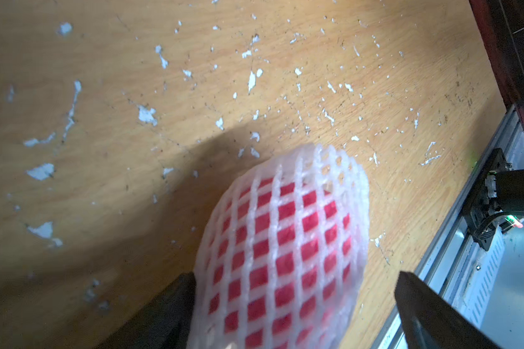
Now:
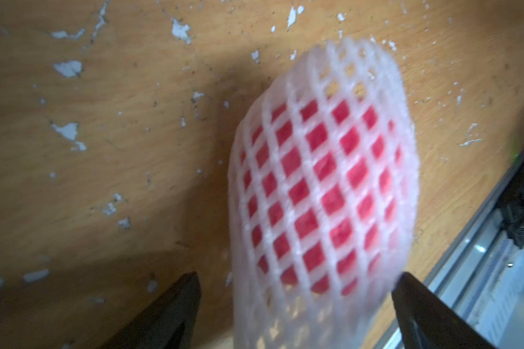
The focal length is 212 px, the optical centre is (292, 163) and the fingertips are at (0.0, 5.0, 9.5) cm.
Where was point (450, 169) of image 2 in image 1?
[414, 189]
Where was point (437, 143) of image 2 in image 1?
[399, 167]
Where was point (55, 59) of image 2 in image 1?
[28, 165]
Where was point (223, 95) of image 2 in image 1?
[191, 166]
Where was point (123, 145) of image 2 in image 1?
[98, 233]
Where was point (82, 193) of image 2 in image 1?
[61, 285]
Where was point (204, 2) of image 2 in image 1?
[168, 84]
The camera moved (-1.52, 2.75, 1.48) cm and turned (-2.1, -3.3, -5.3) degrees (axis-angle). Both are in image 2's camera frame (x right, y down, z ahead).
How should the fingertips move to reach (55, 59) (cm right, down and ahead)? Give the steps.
Match in image 1: (28, 165)
Lens distortion: small, but non-square pixels can throw off triangulation
Estimated depth ≈ 8.9 cm
Right of the camera ≈ -10.0 cm
Down from the camera ≈ -4.1 cm
From the fingertips = (right, down, depth) - fingertips = (-10.0, -4.1, 8.9) - (0.0, 5.0, 9.5) = (-10.0, -9.1, -0.6) cm
Would closing now pinch that exact spot? no
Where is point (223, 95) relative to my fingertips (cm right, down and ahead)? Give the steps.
Match in image 1: (191, 166)
Lens distortion: small, but non-square pixels can throw off triangulation
Estimated depth ≈ 12.1 cm
Right of the camera ≈ -3.9 cm
Down from the camera ≈ -3.6 cm
From the fingertips = (right, down, depth) - fingertips = (-3.9, -3.6, 12.1) - (0.0, 5.0, 9.5) = (-3.9, -8.6, 2.6) cm
Would closing now pinch that exact spot? no
